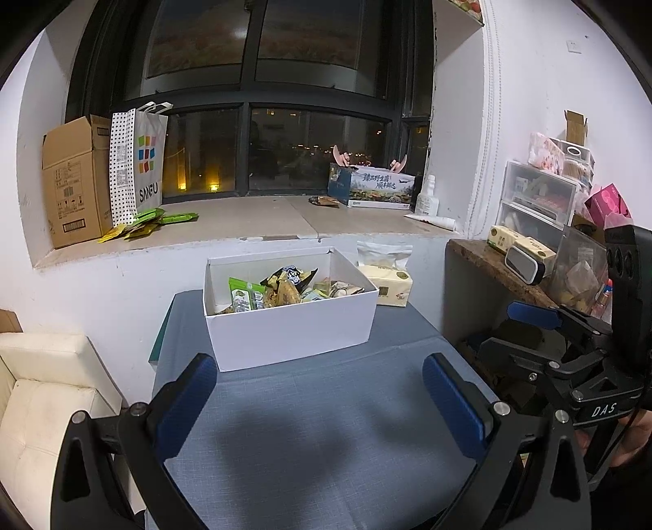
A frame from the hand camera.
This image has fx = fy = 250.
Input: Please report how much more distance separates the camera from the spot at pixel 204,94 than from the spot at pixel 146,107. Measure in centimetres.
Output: Close to 18.7 centimeters.
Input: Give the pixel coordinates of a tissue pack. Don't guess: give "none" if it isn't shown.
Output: 387,281
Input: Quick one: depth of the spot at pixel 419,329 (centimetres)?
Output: 51.5 centimeters or so.
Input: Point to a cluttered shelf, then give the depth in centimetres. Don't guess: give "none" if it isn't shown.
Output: 530,261, 49.9 centimeters
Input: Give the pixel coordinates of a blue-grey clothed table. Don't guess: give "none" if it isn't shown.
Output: 318,428
